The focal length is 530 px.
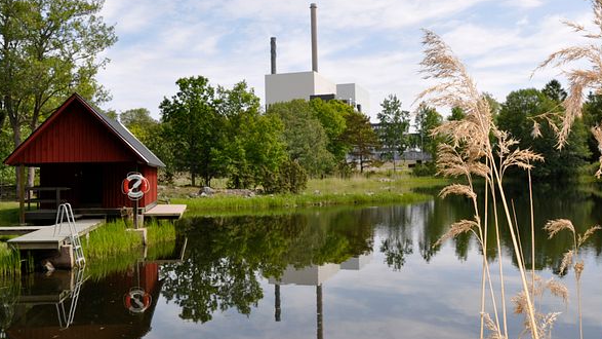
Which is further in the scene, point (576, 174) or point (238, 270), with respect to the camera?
point (576, 174)

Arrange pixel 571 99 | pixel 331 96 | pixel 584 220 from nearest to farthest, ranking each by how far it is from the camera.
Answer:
pixel 571 99 → pixel 584 220 → pixel 331 96

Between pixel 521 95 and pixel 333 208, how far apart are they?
4034cm

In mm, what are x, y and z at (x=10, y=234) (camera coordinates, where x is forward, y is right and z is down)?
(14331, -8073, 1813)

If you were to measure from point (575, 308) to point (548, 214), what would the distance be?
1655cm

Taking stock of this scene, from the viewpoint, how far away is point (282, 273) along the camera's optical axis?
13154mm

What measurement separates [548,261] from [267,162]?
2614cm

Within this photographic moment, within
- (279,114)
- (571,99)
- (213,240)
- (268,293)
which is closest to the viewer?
(571,99)

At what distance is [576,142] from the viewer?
53969 mm

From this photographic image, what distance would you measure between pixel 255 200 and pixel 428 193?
15873 millimetres

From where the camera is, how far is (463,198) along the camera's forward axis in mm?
35574

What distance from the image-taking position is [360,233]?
66.2ft

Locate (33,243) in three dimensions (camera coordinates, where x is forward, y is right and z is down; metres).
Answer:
(11.97, -6.21, 1.72)

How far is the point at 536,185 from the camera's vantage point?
50.8 meters

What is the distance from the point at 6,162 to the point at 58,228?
4035mm

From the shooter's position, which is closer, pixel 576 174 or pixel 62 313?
pixel 62 313

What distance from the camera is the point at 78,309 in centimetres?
935

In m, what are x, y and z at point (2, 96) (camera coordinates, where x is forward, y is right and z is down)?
(26.69, -15.49, -3.80)

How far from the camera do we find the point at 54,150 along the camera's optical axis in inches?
669

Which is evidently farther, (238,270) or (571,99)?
(238,270)

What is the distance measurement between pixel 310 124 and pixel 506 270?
36.4m

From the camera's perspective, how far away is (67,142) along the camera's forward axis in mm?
17064

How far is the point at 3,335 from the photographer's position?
7897mm
